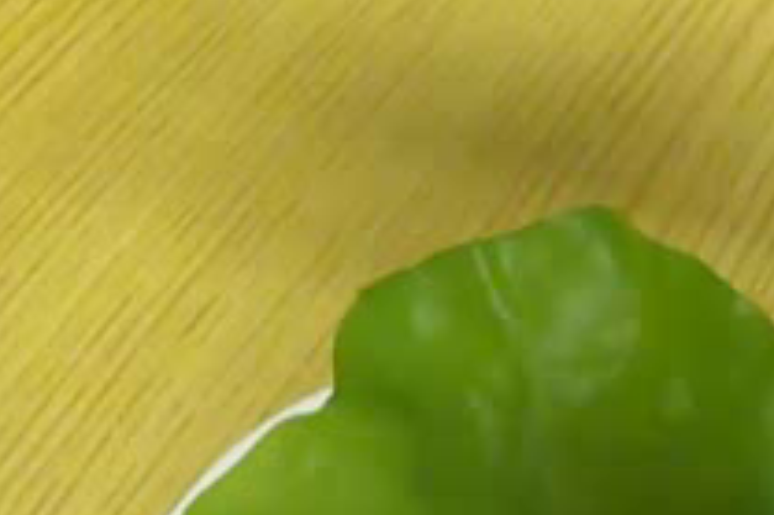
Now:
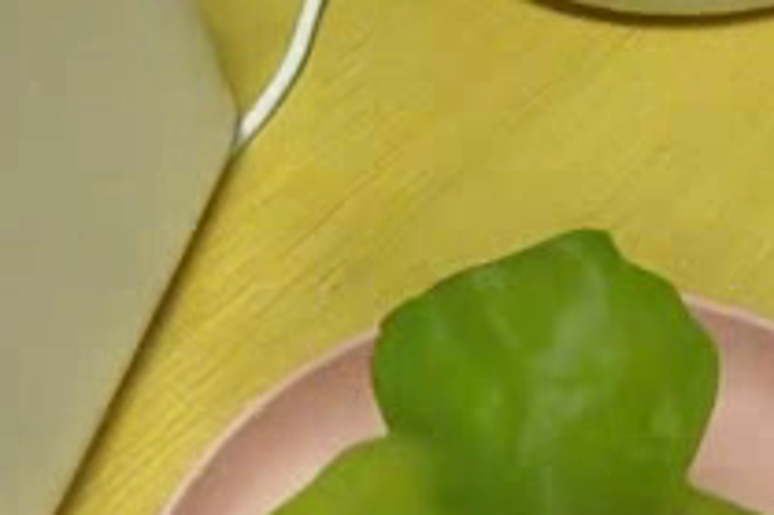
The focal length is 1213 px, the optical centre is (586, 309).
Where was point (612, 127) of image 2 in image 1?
out of view
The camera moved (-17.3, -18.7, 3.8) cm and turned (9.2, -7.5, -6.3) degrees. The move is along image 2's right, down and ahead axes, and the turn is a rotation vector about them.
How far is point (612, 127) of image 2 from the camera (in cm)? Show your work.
In image 1: out of view, so can't triangulate
Depth by eye ~ 40.0 cm
